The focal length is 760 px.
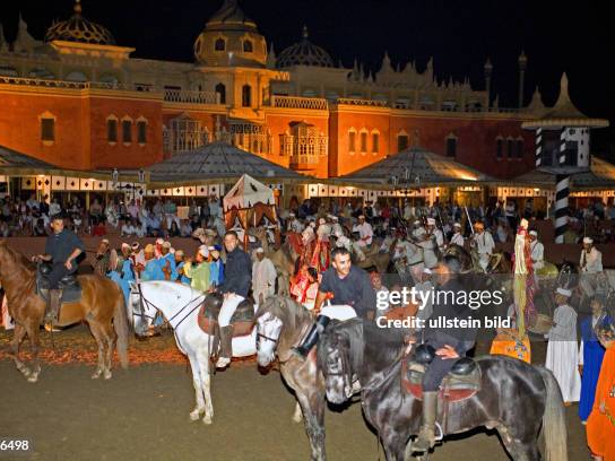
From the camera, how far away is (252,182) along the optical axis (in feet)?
73.4

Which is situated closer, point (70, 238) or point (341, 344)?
point (341, 344)

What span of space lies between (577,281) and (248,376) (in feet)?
18.3

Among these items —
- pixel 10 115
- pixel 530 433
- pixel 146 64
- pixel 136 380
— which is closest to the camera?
pixel 530 433

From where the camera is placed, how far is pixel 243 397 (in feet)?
36.1

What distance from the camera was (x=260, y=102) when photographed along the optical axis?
4835 centimetres

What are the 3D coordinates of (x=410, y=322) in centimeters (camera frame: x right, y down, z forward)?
(131, 117, 969)

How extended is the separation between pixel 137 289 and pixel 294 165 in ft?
129

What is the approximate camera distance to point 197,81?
162 ft

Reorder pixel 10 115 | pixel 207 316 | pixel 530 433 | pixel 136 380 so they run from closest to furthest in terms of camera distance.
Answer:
pixel 530 433 < pixel 207 316 < pixel 136 380 < pixel 10 115

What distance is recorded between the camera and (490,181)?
40056mm

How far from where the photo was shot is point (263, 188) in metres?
22.4

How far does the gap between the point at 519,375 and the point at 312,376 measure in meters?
2.26

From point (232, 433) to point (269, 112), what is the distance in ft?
132

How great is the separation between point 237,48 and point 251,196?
96.7ft

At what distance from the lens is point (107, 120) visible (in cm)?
4125

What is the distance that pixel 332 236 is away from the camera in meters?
18.2

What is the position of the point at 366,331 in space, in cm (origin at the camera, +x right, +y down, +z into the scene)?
(58, 99, 750)

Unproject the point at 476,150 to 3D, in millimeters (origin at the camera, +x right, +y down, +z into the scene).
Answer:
(12116, -5714, 54767)

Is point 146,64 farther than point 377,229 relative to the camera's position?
Yes

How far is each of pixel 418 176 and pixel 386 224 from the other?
9.21 m

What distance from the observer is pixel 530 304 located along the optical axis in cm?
1240

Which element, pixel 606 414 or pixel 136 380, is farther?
pixel 136 380
